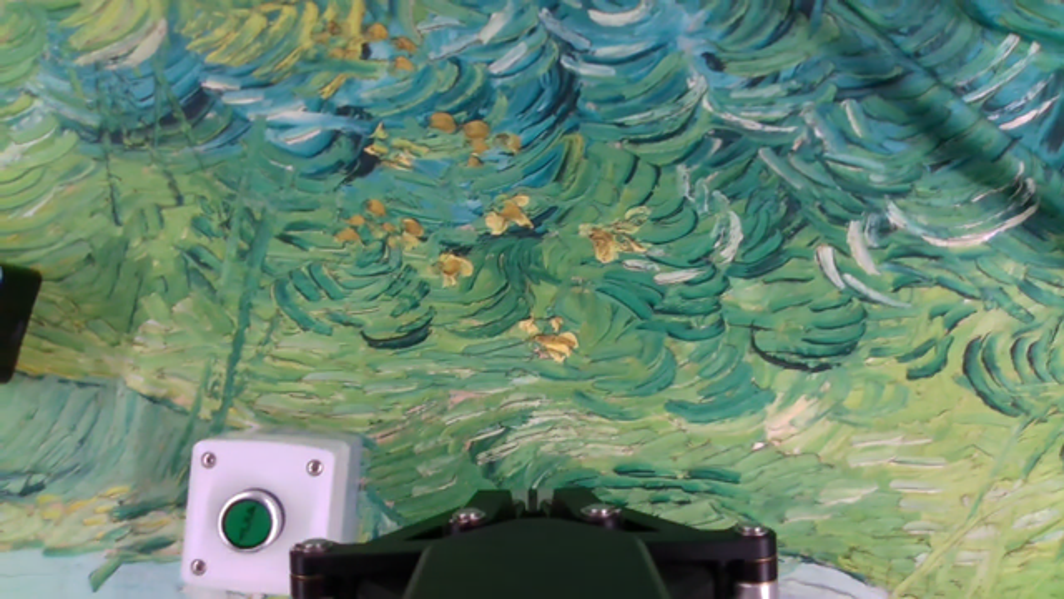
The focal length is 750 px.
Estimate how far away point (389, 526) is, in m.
0.45
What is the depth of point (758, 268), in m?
0.46
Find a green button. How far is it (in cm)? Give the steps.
Pixel: (250, 523)
Edges: (237, 501), (257, 547)
Apparent size = √((257 - 237)² + (547 - 501)²) = 50 px
Actual size ≈ 2.4 cm
Depth = focal length × actual size / apparent size = 750 × 2.4 / 50 = 36.0 cm
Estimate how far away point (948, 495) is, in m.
0.46
